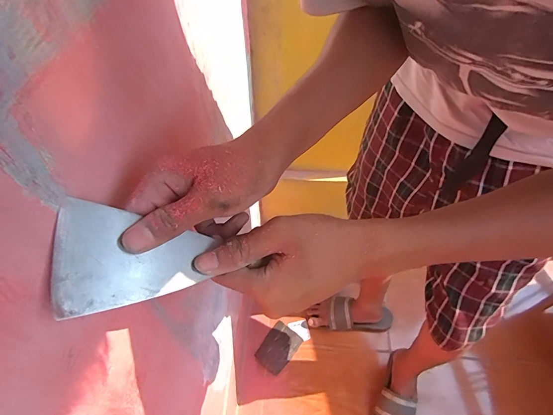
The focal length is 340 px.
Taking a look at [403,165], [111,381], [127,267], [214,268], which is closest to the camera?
[127,267]

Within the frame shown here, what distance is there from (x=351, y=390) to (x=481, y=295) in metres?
0.672

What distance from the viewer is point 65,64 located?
0.656 feet

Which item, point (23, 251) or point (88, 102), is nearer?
point (23, 251)

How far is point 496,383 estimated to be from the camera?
46.56 inches

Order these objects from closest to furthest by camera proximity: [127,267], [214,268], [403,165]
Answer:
[127,267]
[214,268]
[403,165]

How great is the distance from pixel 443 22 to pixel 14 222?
317mm

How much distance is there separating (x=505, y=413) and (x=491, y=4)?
1338mm

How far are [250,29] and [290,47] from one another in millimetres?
133

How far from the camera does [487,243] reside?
0.266 meters

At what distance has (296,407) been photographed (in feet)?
3.369

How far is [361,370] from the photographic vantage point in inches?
43.95

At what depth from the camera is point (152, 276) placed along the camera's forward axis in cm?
21.8

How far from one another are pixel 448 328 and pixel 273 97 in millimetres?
704

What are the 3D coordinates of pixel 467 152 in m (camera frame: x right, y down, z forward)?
(0.267, -0.078, 0.473)

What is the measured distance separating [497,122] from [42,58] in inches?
18.09

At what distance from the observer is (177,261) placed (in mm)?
232

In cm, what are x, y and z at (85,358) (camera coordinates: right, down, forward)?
(-13.3, 10.4, 23.4)

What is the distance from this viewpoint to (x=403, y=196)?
0.621 metres

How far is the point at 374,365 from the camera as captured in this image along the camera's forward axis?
44.39 inches

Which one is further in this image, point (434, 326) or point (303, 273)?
point (434, 326)

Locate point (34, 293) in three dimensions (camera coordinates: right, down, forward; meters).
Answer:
(-0.134, 0.047, 0.187)

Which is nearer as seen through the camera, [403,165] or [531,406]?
[403,165]
